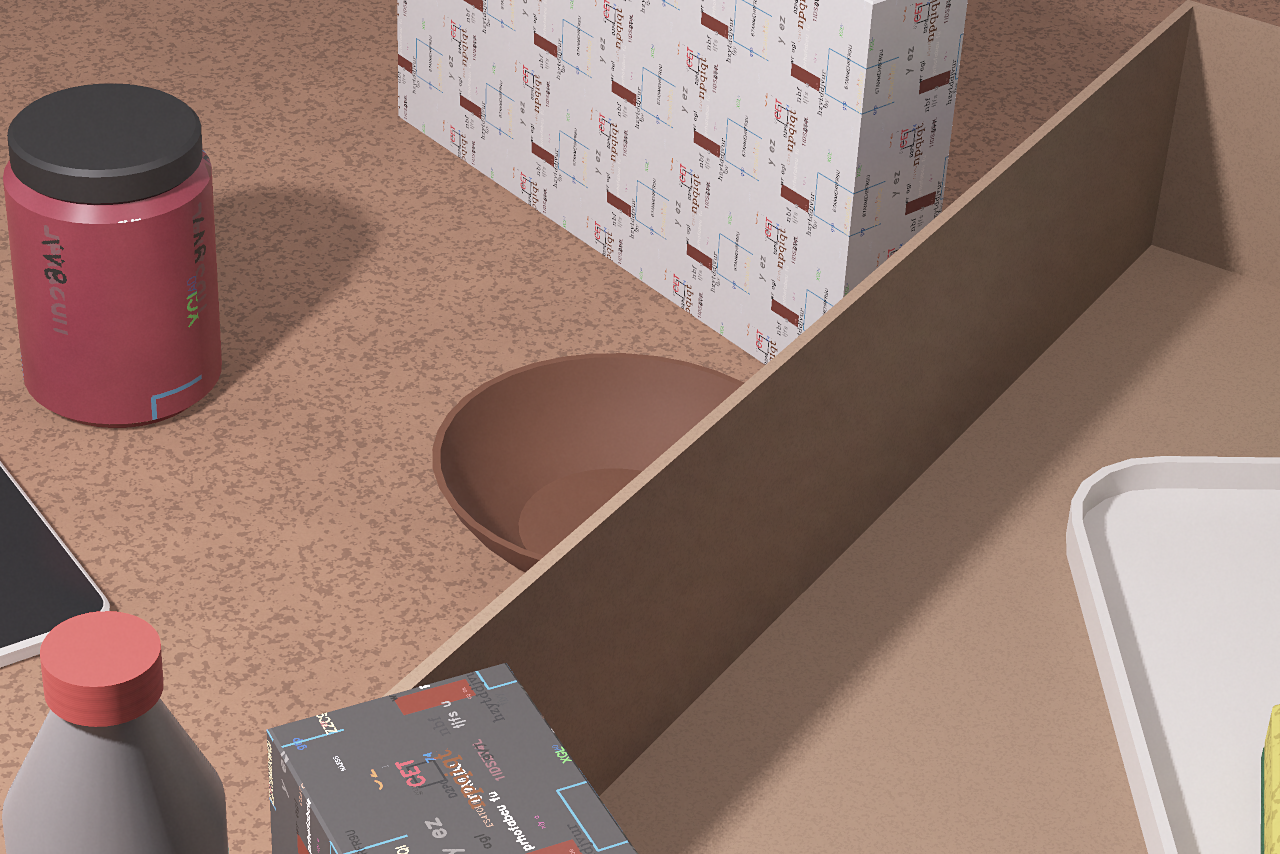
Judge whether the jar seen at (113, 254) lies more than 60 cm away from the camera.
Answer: yes
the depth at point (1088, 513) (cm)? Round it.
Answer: around 104 cm
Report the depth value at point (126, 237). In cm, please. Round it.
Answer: around 102 cm
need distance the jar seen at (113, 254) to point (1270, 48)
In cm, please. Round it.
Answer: around 48 cm
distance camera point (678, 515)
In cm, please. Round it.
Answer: around 88 cm
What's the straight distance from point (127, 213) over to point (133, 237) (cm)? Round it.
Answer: around 1 cm
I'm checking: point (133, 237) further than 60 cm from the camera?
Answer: yes
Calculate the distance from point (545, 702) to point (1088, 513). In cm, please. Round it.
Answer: around 29 cm
